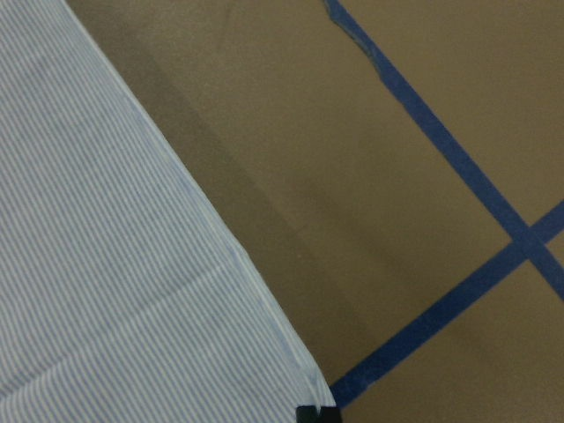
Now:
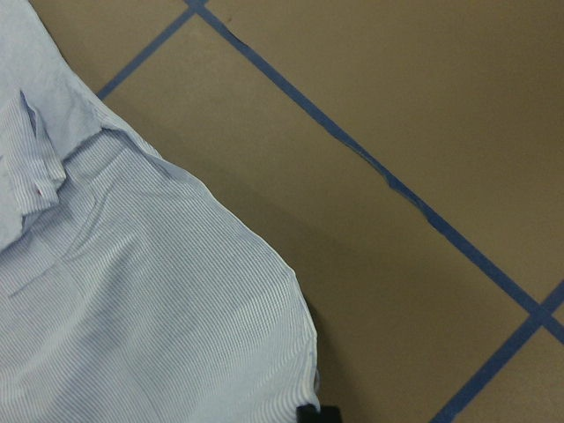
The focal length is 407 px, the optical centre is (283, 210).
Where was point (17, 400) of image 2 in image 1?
out of view
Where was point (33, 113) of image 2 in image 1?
out of view
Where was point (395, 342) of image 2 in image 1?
[294, 258]
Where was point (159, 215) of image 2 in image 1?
out of view
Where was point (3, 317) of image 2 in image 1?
out of view
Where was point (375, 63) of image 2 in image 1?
out of view
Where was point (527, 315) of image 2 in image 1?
[508, 242]
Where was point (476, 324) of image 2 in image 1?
[427, 247]
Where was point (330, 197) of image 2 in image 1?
[232, 21]
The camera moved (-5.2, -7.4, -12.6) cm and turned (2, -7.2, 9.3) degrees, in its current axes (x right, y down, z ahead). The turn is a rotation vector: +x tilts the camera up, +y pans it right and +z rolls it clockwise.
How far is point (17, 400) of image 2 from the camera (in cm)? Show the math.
In image 1: out of view, so can't triangulate
Estimated depth ≈ 31.6 cm
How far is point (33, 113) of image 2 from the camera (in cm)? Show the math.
In image 1: out of view, so can't triangulate
Estimated depth ≈ 38.4 cm
